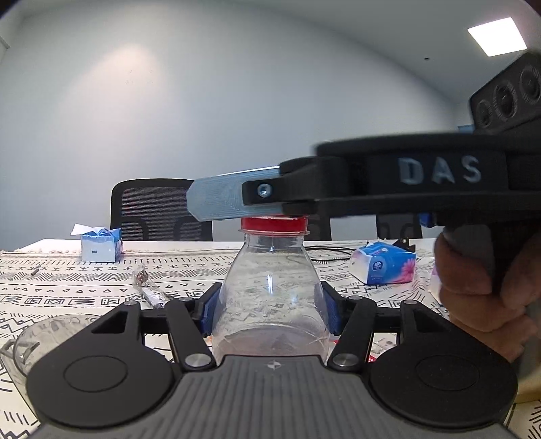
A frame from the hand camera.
Question: Checking: how far is the point at (415, 309) from my camera right now?
Answer: Roughly 8.7 cm

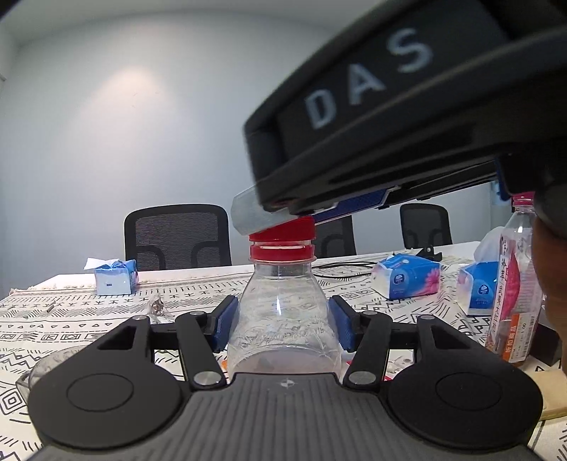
Question: Checking: how far is the point at (215, 47) from my camera right now?
Answer: Roughly 155.5 cm

